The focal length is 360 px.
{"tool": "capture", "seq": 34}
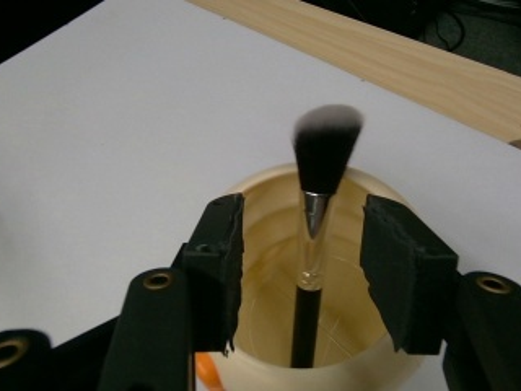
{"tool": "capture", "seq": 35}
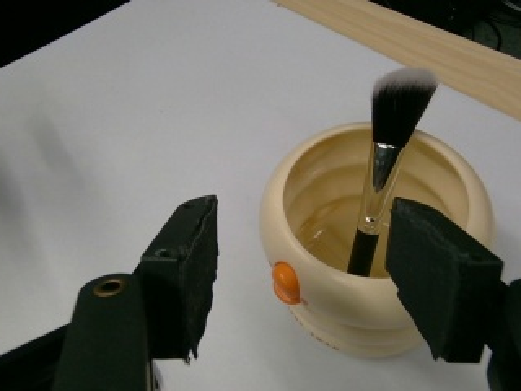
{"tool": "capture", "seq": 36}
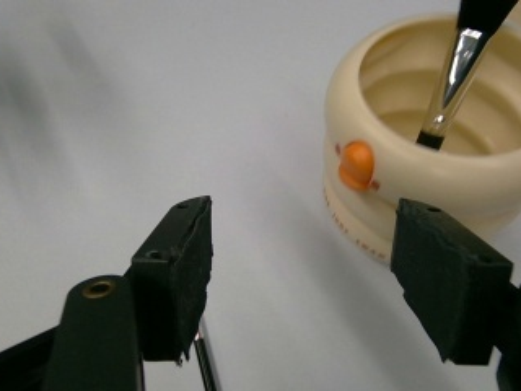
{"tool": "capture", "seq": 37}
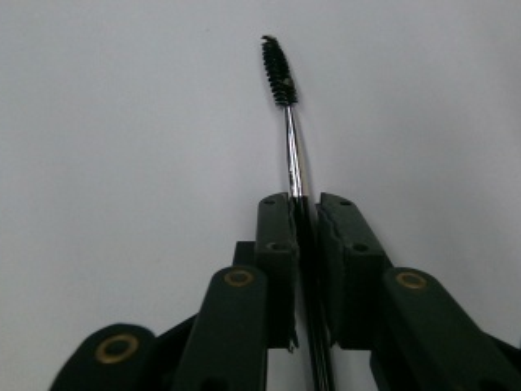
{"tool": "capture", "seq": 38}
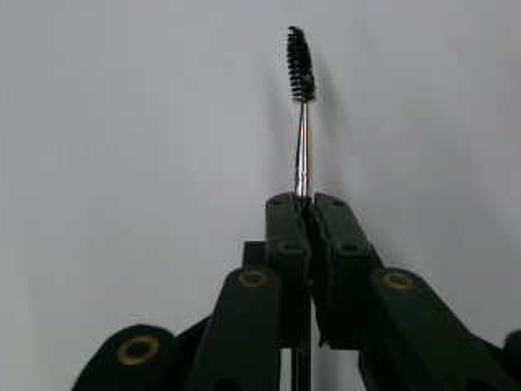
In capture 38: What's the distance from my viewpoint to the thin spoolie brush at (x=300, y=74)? Looks like 0.097 m.
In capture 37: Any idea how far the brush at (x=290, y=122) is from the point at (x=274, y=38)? Looks like 0.032 m.
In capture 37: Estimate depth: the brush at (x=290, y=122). It's about 0.115 m away.
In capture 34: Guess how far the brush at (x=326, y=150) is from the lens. Around 0.130 m.
